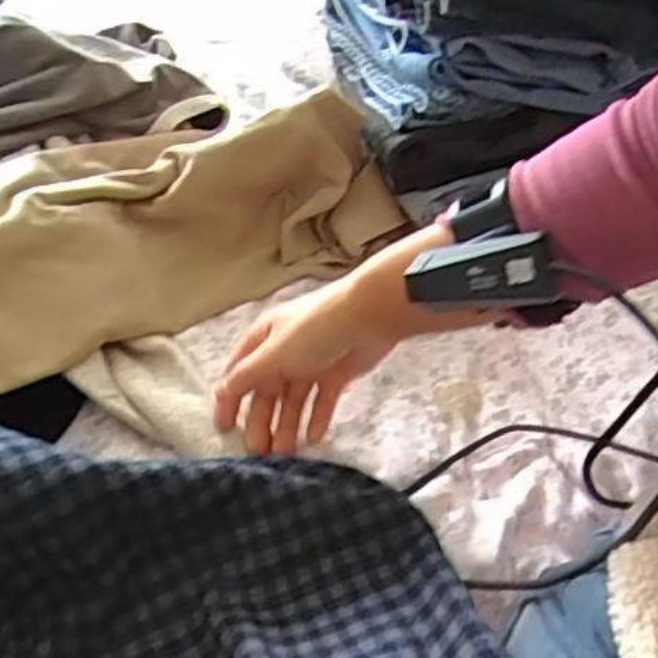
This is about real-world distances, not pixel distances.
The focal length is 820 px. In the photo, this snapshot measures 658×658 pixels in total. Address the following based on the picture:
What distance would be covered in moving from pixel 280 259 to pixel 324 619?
0.353 meters

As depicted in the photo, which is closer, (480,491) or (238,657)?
(238,657)

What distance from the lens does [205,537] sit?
474mm

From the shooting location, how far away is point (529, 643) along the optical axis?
16.05 inches

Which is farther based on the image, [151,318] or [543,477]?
[151,318]

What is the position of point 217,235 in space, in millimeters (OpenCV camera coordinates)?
(-96, -80, 690)

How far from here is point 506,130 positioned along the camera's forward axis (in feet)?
2.226

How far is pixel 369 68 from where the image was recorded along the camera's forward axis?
2.377 ft

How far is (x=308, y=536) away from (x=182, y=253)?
0.292 meters

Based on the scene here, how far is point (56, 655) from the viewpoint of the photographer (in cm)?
42.7

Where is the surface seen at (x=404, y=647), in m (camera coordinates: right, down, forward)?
(0.035, 0.154, 0.412)

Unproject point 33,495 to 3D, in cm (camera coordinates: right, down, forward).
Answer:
(-15.3, 8.5, 41.7)

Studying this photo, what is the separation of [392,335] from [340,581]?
0.143 metres

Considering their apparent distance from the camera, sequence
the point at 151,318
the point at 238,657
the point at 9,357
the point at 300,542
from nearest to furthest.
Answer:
the point at 238,657, the point at 300,542, the point at 9,357, the point at 151,318

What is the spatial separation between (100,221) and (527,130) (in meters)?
0.349

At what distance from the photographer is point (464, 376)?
617 mm

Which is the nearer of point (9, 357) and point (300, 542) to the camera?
point (300, 542)

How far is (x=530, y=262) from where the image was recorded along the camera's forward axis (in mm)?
396

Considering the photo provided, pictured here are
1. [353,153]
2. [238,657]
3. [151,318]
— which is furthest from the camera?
[353,153]

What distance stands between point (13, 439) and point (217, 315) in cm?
23.8

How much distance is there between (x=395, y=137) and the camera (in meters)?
0.685

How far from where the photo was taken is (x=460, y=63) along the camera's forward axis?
0.639 meters

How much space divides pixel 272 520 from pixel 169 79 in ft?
1.647
